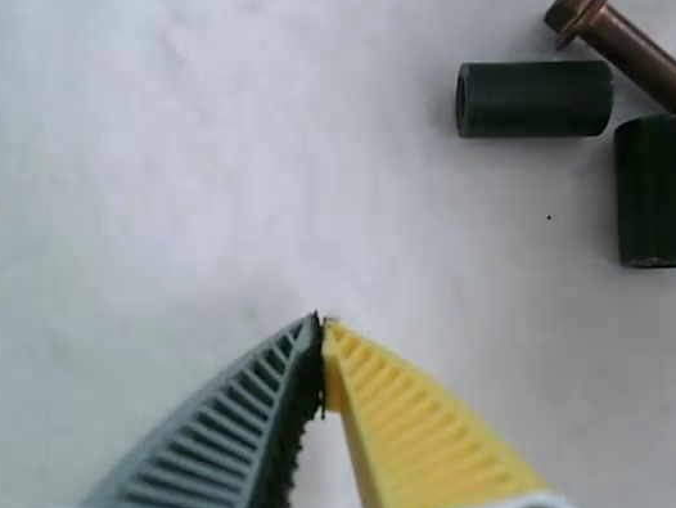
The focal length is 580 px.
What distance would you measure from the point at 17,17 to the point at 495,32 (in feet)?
0.456

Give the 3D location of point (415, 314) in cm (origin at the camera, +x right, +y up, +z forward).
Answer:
(2.1, -1.6, 15.4)

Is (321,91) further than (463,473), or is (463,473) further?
(321,91)

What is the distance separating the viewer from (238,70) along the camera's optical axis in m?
0.166

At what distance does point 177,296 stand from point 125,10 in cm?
8.5

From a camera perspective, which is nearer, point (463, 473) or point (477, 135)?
point (463, 473)

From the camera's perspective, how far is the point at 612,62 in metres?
0.153

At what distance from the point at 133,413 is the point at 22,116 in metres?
0.090

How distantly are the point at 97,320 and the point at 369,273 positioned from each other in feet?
0.245

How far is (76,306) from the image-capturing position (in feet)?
0.531

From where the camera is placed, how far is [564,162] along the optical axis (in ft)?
0.510

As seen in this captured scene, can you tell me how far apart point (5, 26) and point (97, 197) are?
0.197 feet

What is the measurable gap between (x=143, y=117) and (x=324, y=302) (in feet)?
0.242

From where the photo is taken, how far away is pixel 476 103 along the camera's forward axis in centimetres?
14.5

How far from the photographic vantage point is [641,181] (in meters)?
0.144

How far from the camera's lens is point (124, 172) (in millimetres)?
165

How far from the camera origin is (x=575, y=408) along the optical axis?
0.148 m

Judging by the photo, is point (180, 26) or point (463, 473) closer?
point (463, 473)

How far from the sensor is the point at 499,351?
151mm

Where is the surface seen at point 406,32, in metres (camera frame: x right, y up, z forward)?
(0.020, 0.063, 0.163)

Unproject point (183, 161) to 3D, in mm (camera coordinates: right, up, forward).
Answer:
(-43, 26, 164)
